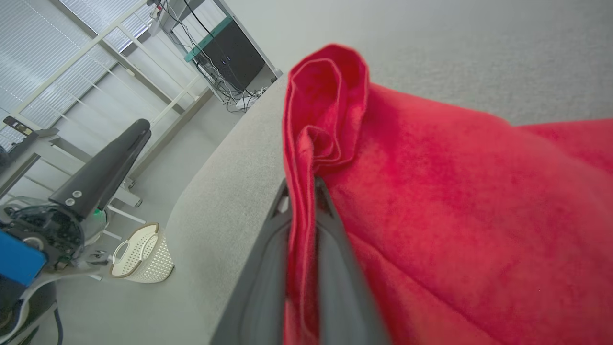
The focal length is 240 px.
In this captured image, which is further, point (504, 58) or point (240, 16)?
point (240, 16)

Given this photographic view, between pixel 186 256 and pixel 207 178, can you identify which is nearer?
pixel 186 256

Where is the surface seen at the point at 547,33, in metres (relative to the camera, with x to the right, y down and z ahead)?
(0.205, -0.115, 0.186)

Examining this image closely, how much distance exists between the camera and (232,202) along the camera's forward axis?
0.936 ft

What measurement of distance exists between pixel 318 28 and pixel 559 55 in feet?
2.44

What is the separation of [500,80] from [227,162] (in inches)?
13.26

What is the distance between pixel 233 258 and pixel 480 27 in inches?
13.94

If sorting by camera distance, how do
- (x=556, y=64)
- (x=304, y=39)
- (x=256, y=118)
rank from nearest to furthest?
(x=556, y=64), (x=256, y=118), (x=304, y=39)

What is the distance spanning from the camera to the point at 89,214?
6.12 inches

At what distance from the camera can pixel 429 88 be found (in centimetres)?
21.7

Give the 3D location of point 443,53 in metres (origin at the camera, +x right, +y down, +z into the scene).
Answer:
(0.145, -0.123, 0.245)

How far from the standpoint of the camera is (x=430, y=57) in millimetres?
254

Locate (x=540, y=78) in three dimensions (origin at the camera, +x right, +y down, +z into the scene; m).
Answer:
(0.169, -0.065, 0.161)

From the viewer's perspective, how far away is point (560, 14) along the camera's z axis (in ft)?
0.65

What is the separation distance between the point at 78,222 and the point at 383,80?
305mm

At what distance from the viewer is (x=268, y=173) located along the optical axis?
275 millimetres

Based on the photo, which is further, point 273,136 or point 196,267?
point 273,136

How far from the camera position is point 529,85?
16.2cm

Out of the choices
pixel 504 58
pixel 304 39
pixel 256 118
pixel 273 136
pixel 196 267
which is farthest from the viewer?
pixel 304 39

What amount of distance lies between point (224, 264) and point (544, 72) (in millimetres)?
311

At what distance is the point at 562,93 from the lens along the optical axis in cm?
14.5

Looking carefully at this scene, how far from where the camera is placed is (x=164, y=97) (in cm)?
272.2

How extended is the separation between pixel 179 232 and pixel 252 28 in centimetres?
90.3
